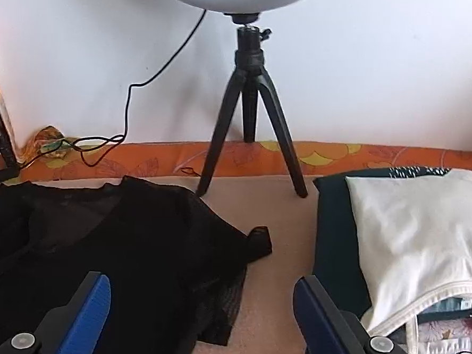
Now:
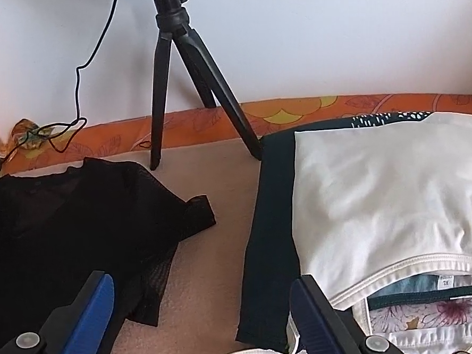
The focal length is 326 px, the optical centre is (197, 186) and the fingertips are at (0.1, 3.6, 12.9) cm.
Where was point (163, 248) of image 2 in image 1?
[229, 274]
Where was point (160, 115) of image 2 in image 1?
[219, 145]
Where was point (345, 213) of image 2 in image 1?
[402, 250]
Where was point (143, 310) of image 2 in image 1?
[214, 331]
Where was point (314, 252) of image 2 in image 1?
[381, 280]
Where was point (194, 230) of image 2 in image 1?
[251, 258]
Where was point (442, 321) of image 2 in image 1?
[465, 332]
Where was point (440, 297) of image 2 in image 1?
[463, 315]
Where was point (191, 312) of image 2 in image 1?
[258, 332]
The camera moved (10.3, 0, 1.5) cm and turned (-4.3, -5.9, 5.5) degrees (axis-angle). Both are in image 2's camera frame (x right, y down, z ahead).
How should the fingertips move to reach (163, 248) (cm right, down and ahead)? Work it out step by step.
Match in image 1: (229, 274)
Lens distortion: small
Without the rotation = (229, 274) rotated by (4.3, 5.9, -5.5) degrees = (270, 244)
Disparity in x = 270 - 163 = 107 px
Pixels from centre = 270 - 197 = 73 px
Depth = (focal length * move right - pixels from centre * move ahead) / disparity = (326 * 10.3 - 73 * 1.5) / 107 = (3357.8 - 109.5) / 107 = 3248.3 / 107 = 30.4 cm
Right of the camera = (x - centre x) * depth / focal length = (163 - 197) * 30.4 / 326 = -3.2 cm
Down from the camera = (y - centre y) * depth / focal length = (248 - 186) * 30.4 / 326 = 5.8 cm
Offset = (right, down, depth) - fingertips = (-3.2, 5.8, 30.4) - (0.1, 3.6, 12.9) = (-3.3, 2.2, 17.5) cm
Is that point where the fingertips would close? no
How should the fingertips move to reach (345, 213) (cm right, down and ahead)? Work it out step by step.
Match in image 1: (402, 250)
Lens distortion: too large to triangulate
Depth: about 20.8 cm
Right of the camera: about 10.3 cm
Down from the camera: about 1.9 cm
Offset = (right, down, depth) - fingertips = (10.3, 1.9, 20.8) - (0.1, 3.6, 12.9) = (10.2, -1.7, 7.9) cm
Is that point where the fingertips would close? no
